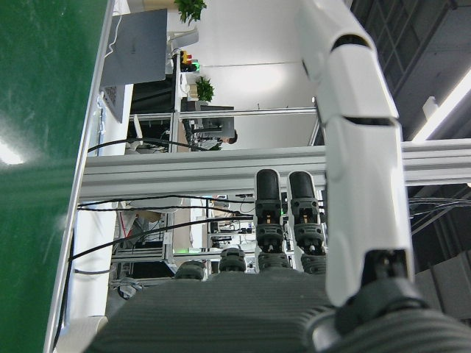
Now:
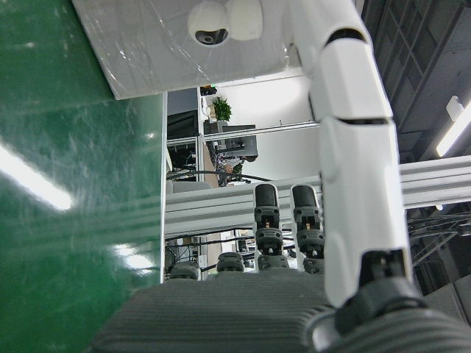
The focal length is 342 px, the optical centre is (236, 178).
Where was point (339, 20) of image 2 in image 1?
moved
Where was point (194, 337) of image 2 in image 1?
on the gripper
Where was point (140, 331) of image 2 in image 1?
on the gripper
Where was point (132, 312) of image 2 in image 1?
on the gripper
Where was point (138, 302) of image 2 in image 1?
on the gripper
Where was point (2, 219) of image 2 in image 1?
out of view
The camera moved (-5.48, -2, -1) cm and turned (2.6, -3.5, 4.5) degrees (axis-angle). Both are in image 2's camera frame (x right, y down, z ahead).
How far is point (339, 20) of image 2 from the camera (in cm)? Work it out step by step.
Match in image 1: it moved, so can't triangulate
Estimated depth ≈ 9.6 cm
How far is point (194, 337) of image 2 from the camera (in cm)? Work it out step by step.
Match in image 1: it moves with the camera, so can't triangulate
Estimated depth ≈ 8.4 cm
